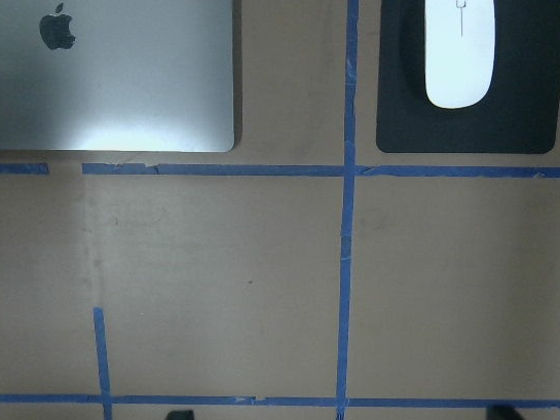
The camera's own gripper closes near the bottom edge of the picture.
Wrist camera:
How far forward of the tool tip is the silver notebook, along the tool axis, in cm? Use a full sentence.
The gripper's remaining advance to be level with the silver notebook is 28cm.

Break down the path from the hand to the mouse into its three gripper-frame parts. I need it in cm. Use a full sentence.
Relative to the gripper's fingertips, the mouse is positioned 12cm right, 21cm up and 26cm forward.

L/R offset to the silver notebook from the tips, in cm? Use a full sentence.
I need to move sideways to line up with the silver notebook, and the move is 21cm left.

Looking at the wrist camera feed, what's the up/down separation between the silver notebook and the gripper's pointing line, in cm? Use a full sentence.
The gripper's vertical error to the silver notebook, expressed in its own frame, is 18cm up.

